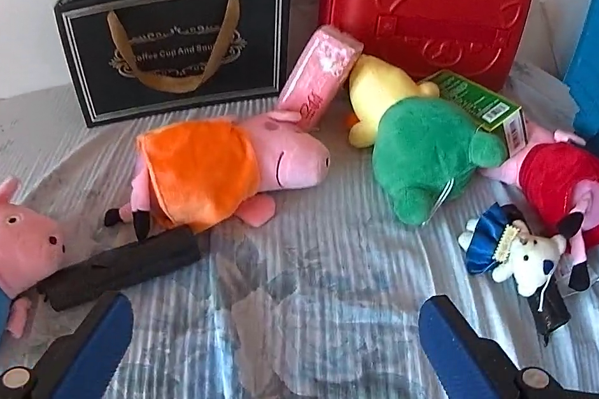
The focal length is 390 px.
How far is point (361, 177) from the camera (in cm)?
42.8
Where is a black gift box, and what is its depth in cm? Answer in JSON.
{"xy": [179, 46], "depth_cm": 42.7}
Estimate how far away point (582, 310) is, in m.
0.302
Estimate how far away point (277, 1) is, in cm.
42.0
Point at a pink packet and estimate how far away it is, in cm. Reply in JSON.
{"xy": [319, 71], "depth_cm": 38.9}
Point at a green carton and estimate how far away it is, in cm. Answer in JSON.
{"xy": [484, 103], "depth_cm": 38.5}
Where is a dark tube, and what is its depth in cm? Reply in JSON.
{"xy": [128, 268], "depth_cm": 31.3}
